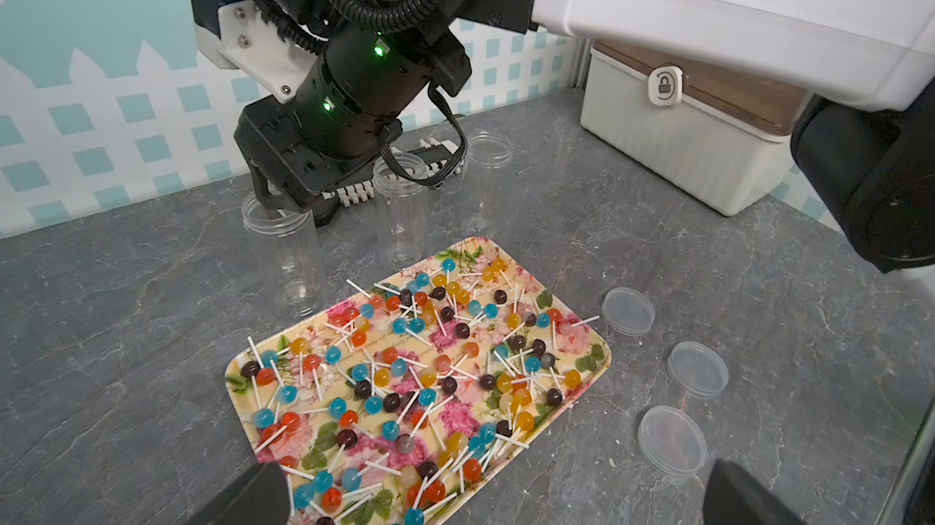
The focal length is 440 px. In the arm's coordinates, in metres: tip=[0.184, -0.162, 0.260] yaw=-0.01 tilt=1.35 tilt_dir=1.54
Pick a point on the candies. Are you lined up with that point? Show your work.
Candies: pixel (400, 396)
Where the gripper would land if lowered straight down: below the image
Gap right in the image ≈ -0.053 m
Gap up in the image ≈ 0.167 m
Image right, in the arm's axes = (cos(yaw), sin(yaw)) = (cos(-0.01), sin(-0.01)) = (1.000, -0.010)
Image up, in the arm's axes = (-sin(yaw), cos(yaw)) = (0.010, 1.000)
Move = gap right · image right + gap up · image up = -0.053 · (1.000, -0.010) + 0.167 · (0.010, 1.000) = (-0.051, 0.168) m
Target = tip + move = (0.184, -0.162) + (-0.051, 0.168) = (0.133, 0.006) m
Distance to move = √((-0.051)² + 0.168²) = 0.176 m
Lined up (within 0.02 m)? 0.176 ≥ 0.02, so no
